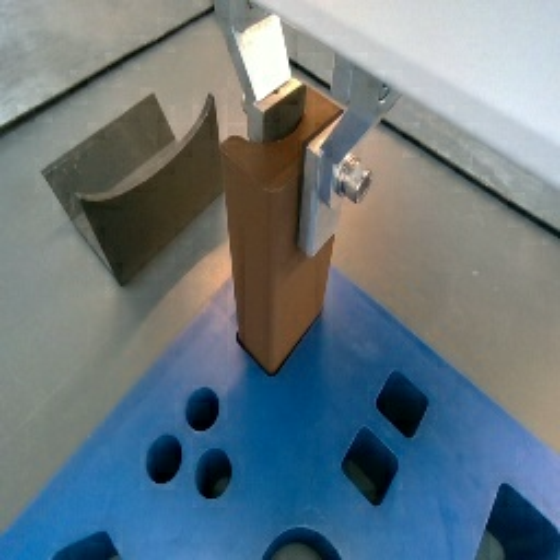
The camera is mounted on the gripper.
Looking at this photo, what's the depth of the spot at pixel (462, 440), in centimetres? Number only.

17.8

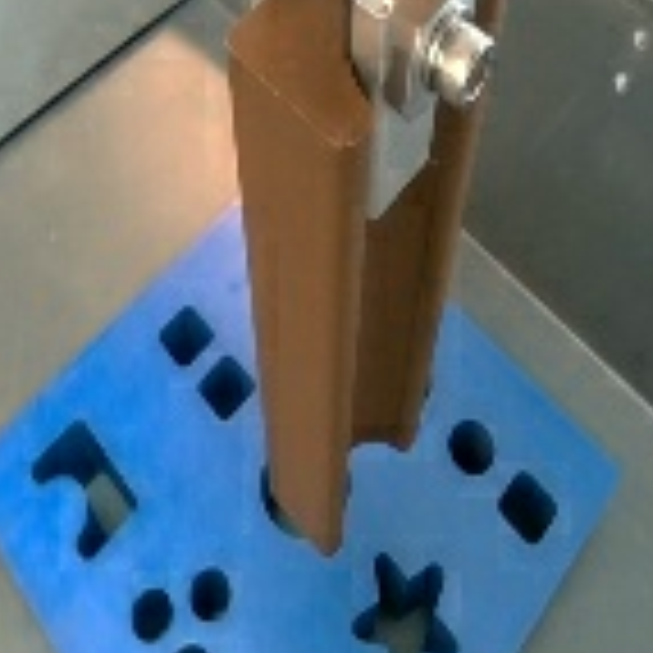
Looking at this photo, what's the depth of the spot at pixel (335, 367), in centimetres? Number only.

16.9

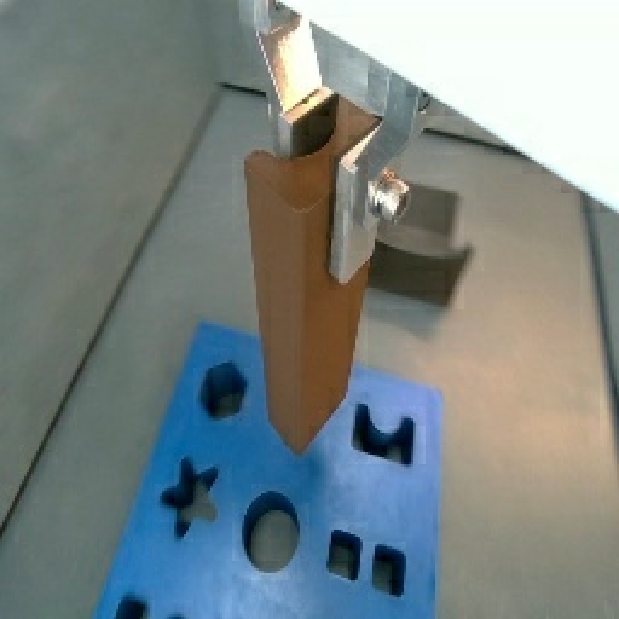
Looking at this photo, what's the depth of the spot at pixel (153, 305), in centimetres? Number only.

42.7

